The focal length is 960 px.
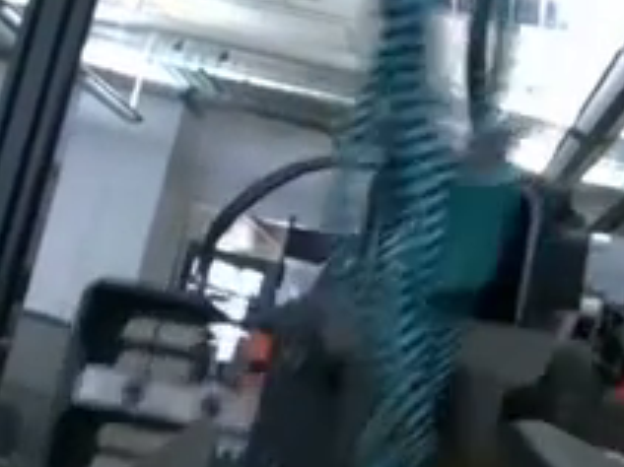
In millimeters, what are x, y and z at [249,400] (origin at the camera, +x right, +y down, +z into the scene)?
(-15, 39, 222)

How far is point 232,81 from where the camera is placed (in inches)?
200.24

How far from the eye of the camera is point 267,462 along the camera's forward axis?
21.0cm

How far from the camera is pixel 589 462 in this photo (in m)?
0.092

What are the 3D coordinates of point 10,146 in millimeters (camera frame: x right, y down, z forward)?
(-197, -56, 616)

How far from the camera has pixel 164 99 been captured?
508.6 centimetres

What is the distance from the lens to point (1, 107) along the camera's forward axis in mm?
622

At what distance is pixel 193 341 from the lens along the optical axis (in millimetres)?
248

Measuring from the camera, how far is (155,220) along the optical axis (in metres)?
5.037

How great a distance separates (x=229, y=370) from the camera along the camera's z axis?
0.238 metres

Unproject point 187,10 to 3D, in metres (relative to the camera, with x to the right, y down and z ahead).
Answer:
(-0.634, -1.116, 4.861)

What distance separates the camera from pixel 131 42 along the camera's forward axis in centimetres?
490.0
